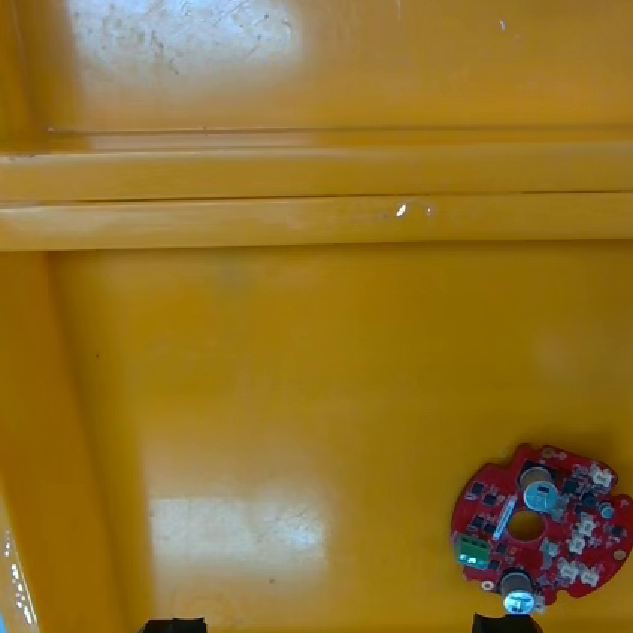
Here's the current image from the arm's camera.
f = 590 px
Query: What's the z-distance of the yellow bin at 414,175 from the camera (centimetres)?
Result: 18.3
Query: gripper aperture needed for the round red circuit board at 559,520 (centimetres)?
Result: 9.2
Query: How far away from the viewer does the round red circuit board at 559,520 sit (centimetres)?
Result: 29.2
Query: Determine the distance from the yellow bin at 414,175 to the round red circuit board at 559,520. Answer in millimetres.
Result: 196
